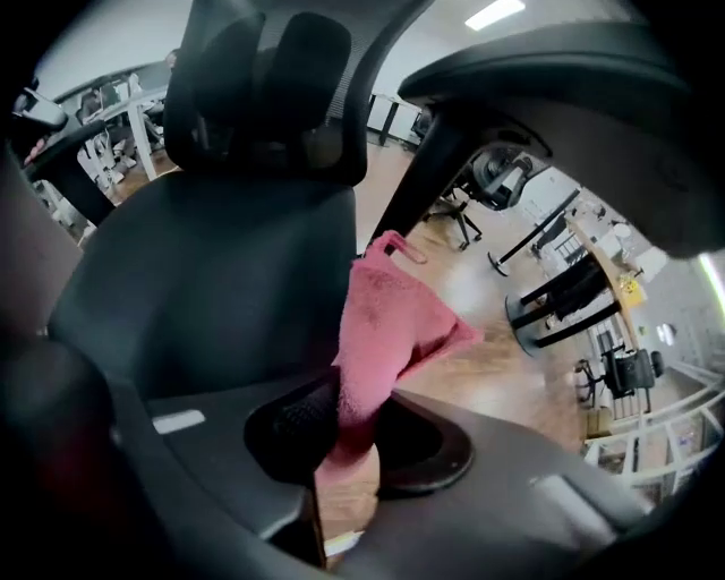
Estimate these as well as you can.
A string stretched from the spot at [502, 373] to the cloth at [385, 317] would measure 117.1 cm.
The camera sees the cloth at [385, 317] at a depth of 9.1 cm.
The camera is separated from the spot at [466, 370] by 73.4 cm.
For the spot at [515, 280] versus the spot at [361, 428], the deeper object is the spot at [515, 280].
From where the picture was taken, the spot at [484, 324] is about 92.1 cm away.
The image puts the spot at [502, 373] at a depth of 78.2 cm.
